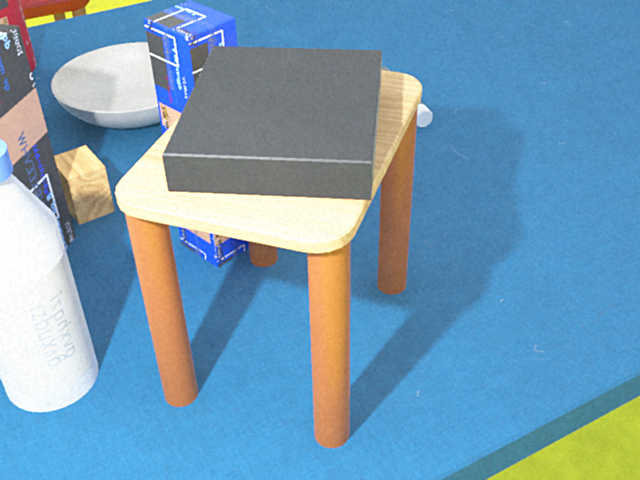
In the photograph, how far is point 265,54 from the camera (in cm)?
45.7

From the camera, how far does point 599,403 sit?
19.57 inches

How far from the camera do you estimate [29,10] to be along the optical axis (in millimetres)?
1502

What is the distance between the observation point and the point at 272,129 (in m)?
0.391

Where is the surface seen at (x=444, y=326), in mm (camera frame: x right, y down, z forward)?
(84, 58, 537)

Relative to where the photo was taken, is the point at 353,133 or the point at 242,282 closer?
the point at 353,133

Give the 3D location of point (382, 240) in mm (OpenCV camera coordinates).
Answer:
(42, 0, 537)

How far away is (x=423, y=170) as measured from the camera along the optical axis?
2.244 ft

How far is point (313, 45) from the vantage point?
88.1 centimetres

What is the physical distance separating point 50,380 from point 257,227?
0.190 meters

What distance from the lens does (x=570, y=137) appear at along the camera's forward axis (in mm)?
721

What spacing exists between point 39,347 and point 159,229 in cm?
11.5

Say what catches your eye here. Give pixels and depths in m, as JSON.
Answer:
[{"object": "box", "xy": [279, 124], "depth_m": 0.395}, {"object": "bowl", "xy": [110, 87], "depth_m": 0.799}]

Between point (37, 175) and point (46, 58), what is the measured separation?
0.363 meters

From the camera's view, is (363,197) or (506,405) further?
(506,405)

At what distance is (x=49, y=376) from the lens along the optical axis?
47.0 cm

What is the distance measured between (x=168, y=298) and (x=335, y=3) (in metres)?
0.636

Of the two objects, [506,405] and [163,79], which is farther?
[163,79]
